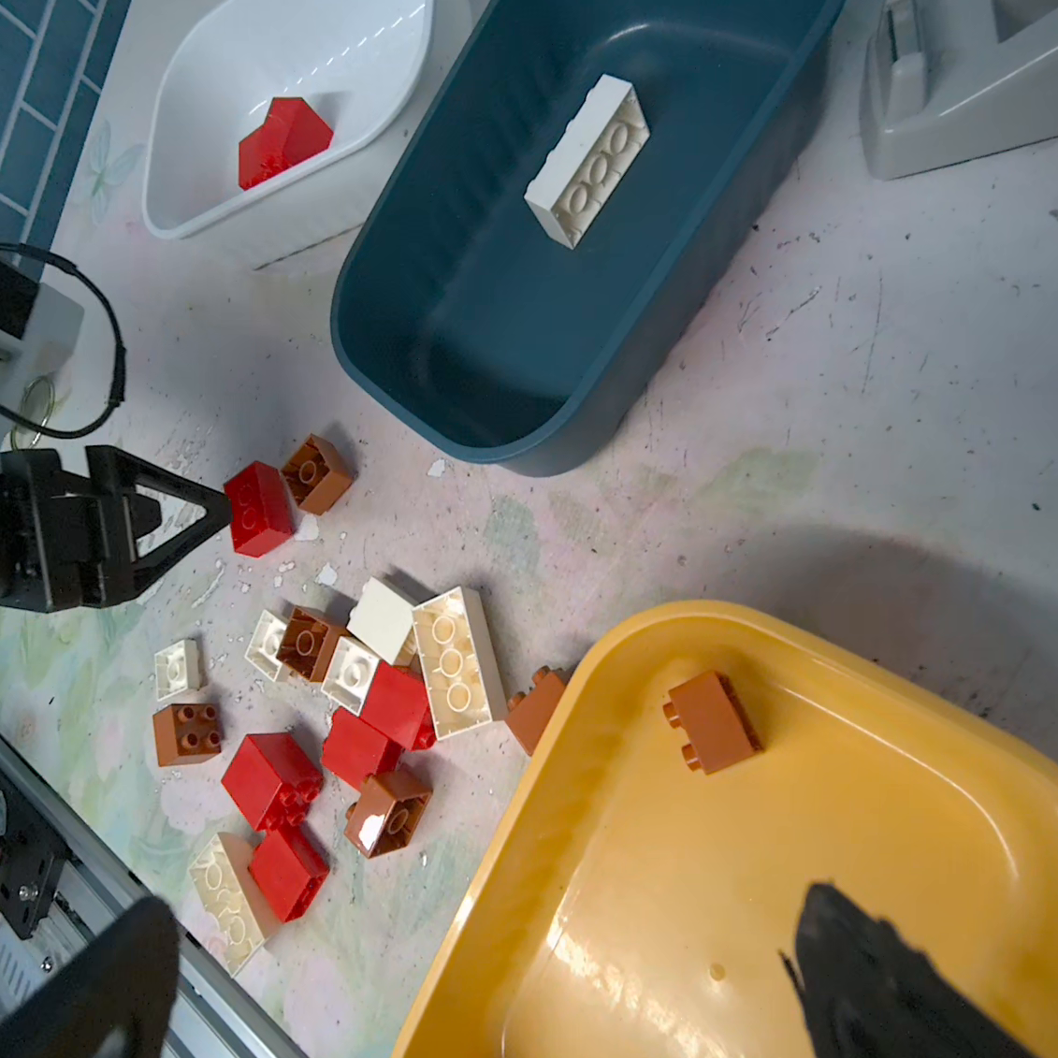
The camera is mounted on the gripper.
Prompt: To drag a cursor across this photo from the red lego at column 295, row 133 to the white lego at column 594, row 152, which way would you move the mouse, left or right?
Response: right

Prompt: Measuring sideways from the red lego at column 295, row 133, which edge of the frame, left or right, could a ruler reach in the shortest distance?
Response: left

